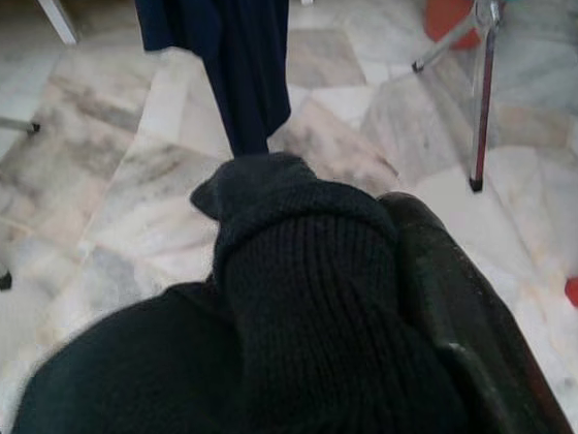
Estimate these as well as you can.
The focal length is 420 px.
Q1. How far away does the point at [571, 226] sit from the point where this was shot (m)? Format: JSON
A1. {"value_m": 0.909}

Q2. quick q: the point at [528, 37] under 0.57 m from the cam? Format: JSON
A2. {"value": false}

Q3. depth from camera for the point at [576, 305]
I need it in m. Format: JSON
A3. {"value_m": 0.833}

